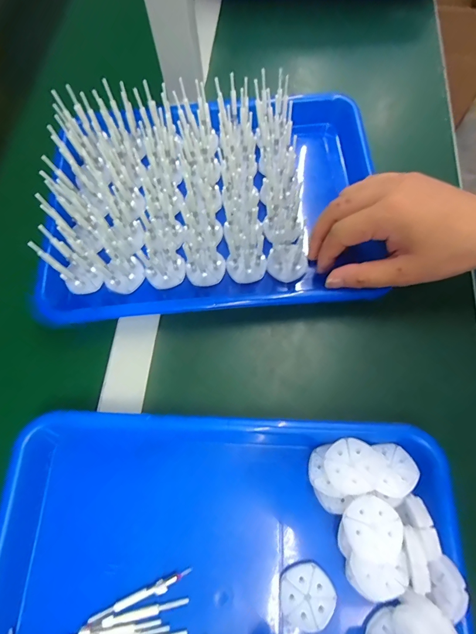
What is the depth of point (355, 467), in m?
0.25
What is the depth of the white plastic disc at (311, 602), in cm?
24.7
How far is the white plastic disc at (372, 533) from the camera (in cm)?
24.0
